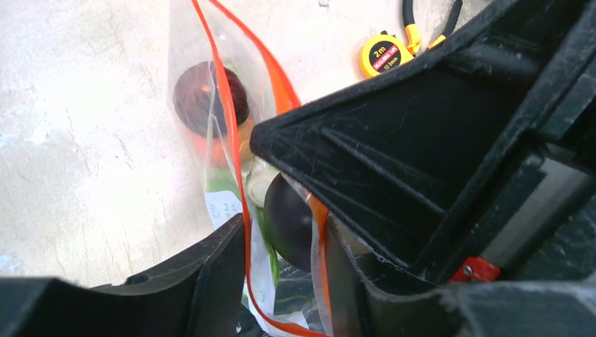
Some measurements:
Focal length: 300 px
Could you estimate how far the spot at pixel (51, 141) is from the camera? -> 31.4 centimeters.
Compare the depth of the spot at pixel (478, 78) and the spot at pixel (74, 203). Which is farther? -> The spot at pixel (74, 203).
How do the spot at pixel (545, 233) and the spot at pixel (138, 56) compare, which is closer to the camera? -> The spot at pixel (545, 233).
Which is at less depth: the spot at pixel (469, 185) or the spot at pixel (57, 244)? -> The spot at pixel (469, 185).
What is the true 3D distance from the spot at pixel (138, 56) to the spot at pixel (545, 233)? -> 37.7 centimeters.
